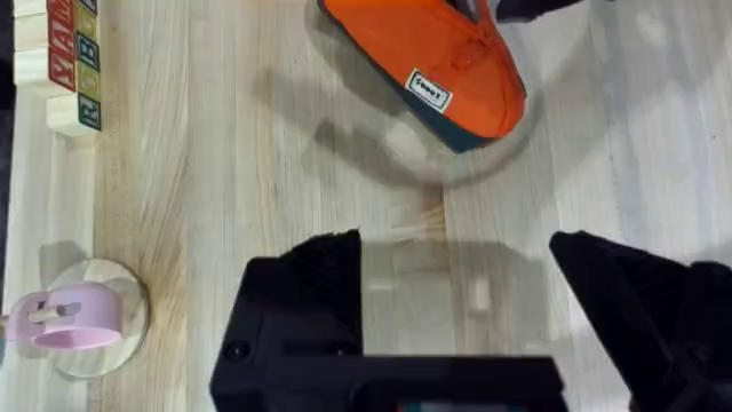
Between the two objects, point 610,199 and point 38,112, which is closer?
point 610,199

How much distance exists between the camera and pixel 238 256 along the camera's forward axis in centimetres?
36.5

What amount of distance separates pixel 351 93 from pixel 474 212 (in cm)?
15.1

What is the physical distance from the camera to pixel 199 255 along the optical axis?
1.211 feet

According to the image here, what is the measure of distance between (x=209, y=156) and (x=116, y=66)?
0.443 feet

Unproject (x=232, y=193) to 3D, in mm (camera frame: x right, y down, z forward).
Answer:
(-117, -15, 373)

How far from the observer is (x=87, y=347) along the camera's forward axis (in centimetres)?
32.4

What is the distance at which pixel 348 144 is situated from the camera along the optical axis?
1.208ft

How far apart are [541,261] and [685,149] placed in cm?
14.9

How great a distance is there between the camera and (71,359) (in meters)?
0.36

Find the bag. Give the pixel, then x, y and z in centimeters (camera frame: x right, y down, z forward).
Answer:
[429,62], at (4.8, -10.7, 30.1)

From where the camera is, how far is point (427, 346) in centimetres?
33.9

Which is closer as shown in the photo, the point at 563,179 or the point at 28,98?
the point at 563,179

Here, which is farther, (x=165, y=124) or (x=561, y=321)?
(x=165, y=124)

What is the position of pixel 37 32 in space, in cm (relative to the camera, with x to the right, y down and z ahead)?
(-27.1, -14.8, 34.7)

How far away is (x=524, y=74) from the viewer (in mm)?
361

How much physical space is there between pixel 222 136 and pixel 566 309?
33.0 centimetres

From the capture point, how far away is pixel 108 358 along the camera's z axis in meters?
0.36
